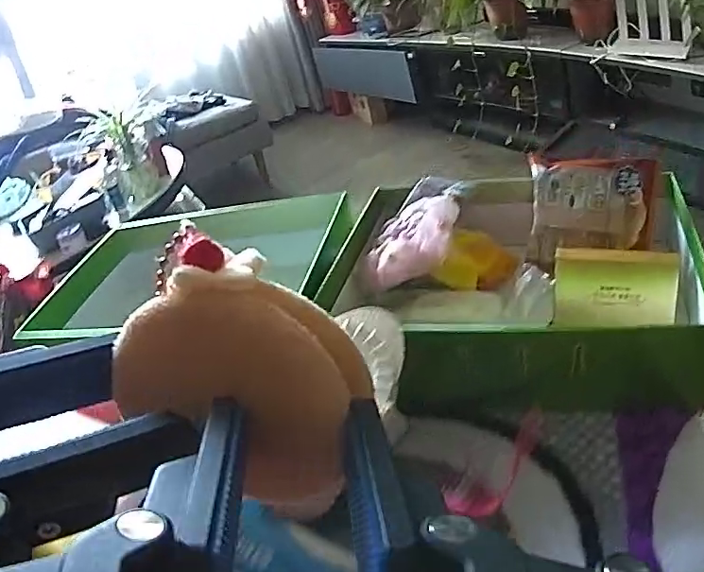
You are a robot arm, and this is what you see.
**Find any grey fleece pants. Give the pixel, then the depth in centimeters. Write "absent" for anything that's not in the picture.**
absent

